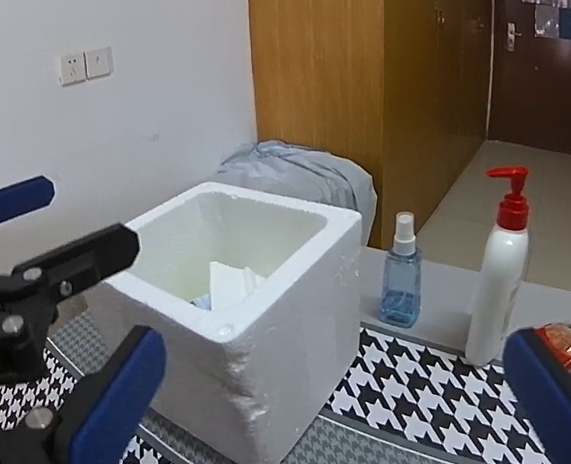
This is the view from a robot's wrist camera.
Q1. Looking at this photo, what's the depth of pixel <139, 98>?
A. 4 feet B. 3 feet
A1. A.

Q2. Looking at this photo, what's the depth of pixel <286, 407>?
A. 2 feet B. 1 foot
A2. B.

Q3. Looking at this photo, what's the depth of pixel <200, 98>?
A. 3 feet B. 5 feet
A3. B.

Q4. Looking at this photo, what's the depth of pixel <283, 158>?
A. 5 feet B. 2 feet
A4. A.

Q5. Looking at this photo, what's the depth of pixel <395, 43>?
A. 2 feet B. 4 feet C. 3 feet D. 1 foot
A5. B.

